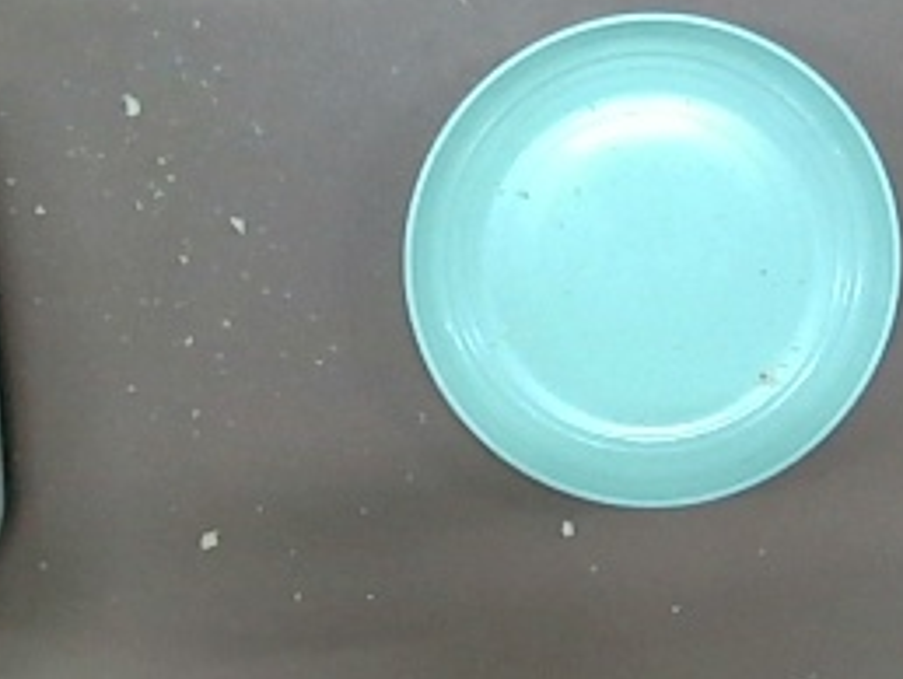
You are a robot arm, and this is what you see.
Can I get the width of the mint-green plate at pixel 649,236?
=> 196 millimeters
